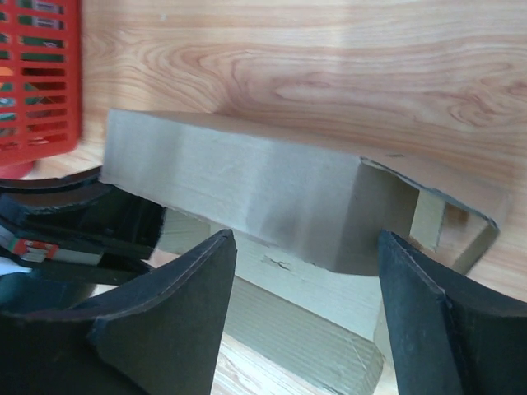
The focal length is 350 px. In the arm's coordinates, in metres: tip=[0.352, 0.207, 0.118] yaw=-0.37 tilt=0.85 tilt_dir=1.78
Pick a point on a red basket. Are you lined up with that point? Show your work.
Red basket: at (20, 33)
Going straight down, the gripper lands at: (300, 234)
Gap right in the image ≈ -0.336 m
Gap up in the image ≈ 0.137 m
Image right, in the arm's axes = (cos(yaw), sin(yaw)) = (cos(-0.37), sin(-0.37)) = (0.932, -0.362)
Image up, in the arm's axes = (-sin(yaw), cos(yaw)) = (0.362, 0.932)
Move = gap right · image right + gap up · image up = -0.336 · (0.932, -0.362) + 0.137 · (0.362, 0.932) = (-0.264, 0.249) m
New position = tip + move = (0.352, 0.207) + (-0.264, 0.249) = (0.088, 0.456) m
Length of the move = √((-0.264)² + 0.249²) = 0.363 m
Lined up (within 0.02 m)? 0.363 ≥ 0.02, so no
